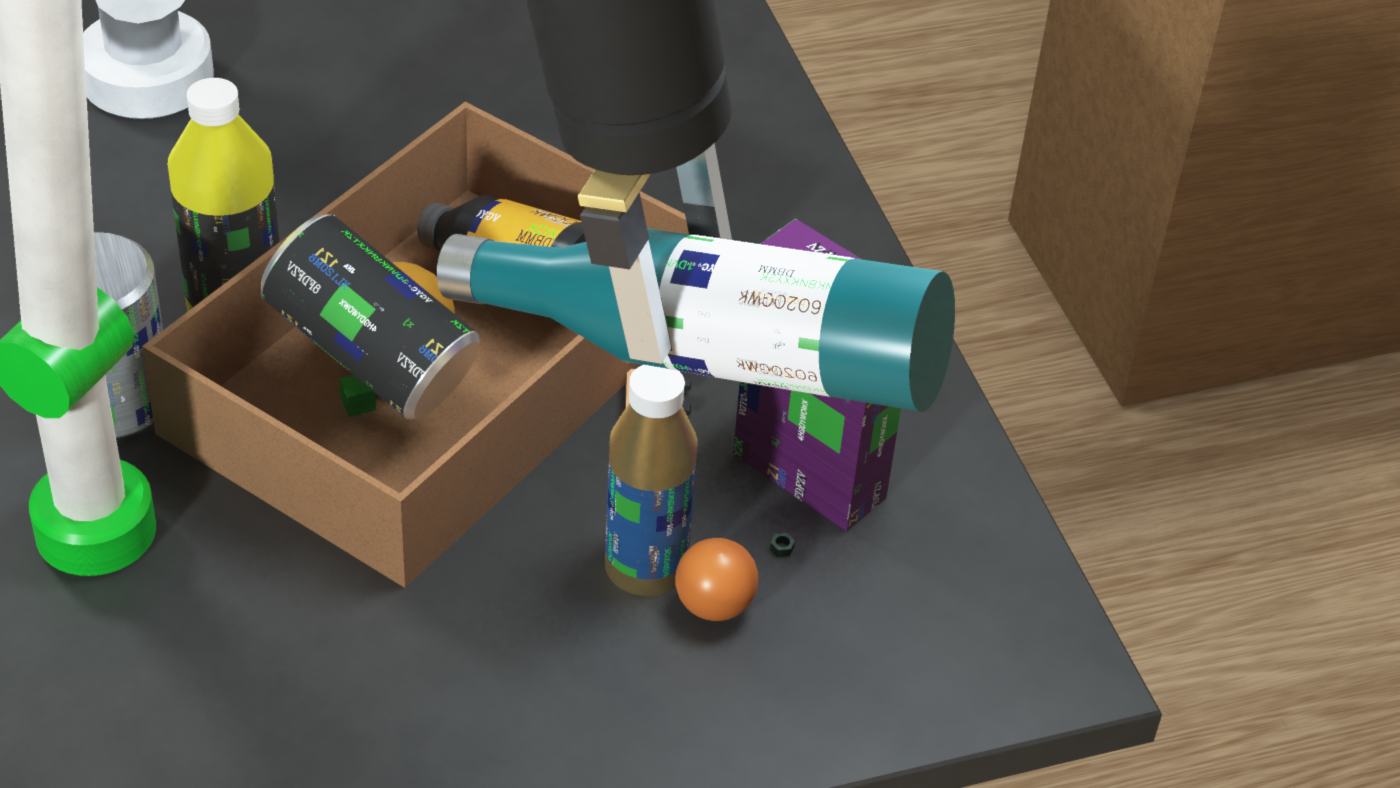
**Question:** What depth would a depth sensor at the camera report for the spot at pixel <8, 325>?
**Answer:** 1.54 m

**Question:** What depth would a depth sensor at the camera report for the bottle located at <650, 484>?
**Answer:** 1.34 m

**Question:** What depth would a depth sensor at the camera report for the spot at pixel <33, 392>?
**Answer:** 1.29 m

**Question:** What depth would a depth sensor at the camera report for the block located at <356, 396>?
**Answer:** 1.48 m

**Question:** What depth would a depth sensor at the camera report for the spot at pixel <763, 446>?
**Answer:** 1.46 m

